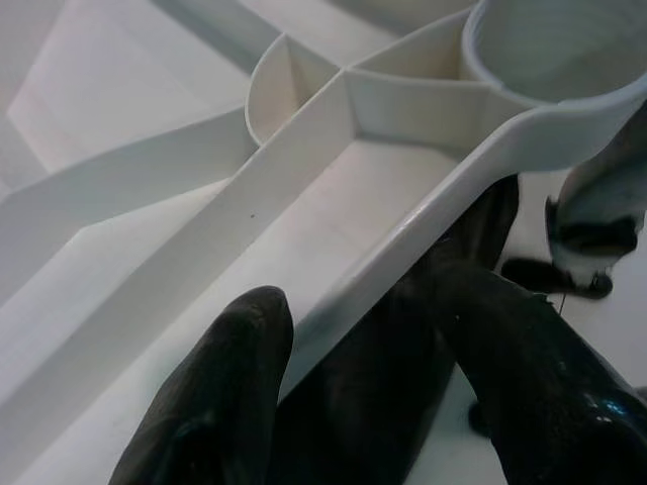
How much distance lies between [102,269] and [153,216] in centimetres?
2.5

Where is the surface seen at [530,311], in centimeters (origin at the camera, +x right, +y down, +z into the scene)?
(3.5, 1.2, 7.2)

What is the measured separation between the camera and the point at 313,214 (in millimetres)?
146

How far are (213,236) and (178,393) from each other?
0.085 m

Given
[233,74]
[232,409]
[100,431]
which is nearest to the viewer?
[232,409]

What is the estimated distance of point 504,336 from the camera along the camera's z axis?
70 mm

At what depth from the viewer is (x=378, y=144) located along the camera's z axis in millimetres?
149

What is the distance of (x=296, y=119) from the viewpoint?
0.141 metres

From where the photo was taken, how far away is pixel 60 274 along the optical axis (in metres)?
0.148

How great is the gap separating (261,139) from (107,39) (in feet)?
0.386

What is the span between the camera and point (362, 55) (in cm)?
15.6

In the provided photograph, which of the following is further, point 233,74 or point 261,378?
point 233,74

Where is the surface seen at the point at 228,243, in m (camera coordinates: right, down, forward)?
(-0.036, -0.001, 0.145)

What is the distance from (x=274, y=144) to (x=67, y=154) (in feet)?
0.341

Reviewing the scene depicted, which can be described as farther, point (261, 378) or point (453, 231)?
point (453, 231)

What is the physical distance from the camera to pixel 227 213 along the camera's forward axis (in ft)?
0.481

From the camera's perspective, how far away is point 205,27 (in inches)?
6.94

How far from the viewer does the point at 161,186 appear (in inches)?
6.02

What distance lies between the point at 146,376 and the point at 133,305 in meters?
0.023

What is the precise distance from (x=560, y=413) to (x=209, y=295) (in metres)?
0.112

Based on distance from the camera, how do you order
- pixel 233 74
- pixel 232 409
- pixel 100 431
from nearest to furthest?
pixel 232 409
pixel 100 431
pixel 233 74

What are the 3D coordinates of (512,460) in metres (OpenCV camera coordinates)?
(0.028, 0.034, 0.064)

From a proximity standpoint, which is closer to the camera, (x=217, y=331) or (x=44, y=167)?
(x=217, y=331)
